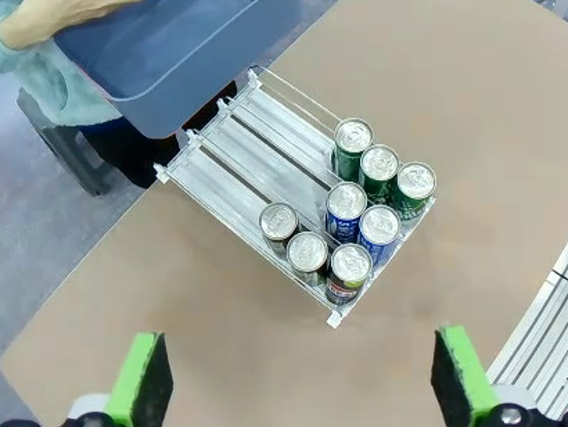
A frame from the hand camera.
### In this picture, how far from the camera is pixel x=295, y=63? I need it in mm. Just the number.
861

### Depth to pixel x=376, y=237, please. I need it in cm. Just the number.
60.4

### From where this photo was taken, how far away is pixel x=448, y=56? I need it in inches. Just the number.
33.2

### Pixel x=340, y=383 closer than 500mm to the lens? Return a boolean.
false

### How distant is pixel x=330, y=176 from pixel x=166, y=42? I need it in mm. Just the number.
325

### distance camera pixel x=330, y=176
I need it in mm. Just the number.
782

